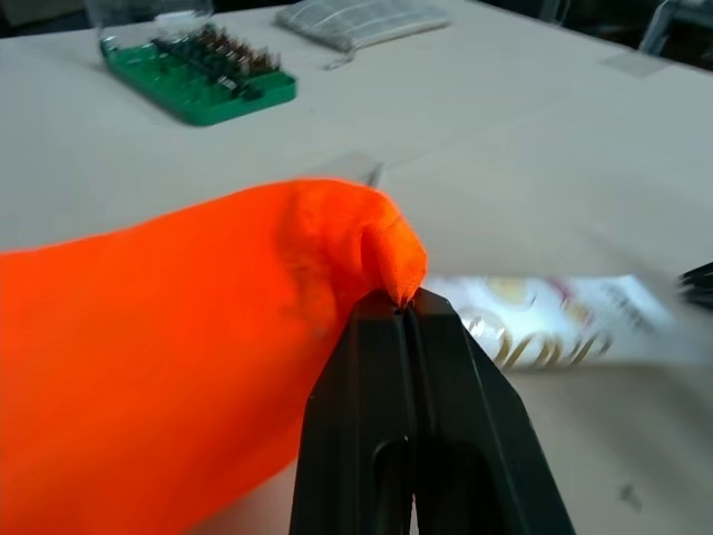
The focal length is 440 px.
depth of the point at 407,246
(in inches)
3.7 inches

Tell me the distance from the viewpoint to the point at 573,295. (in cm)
19.2 centimeters

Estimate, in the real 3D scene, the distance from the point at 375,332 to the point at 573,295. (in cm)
15.1 centimeters

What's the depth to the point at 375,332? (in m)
0.073 meters

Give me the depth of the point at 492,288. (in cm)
18.4 centimeters

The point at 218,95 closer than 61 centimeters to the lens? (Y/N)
Y

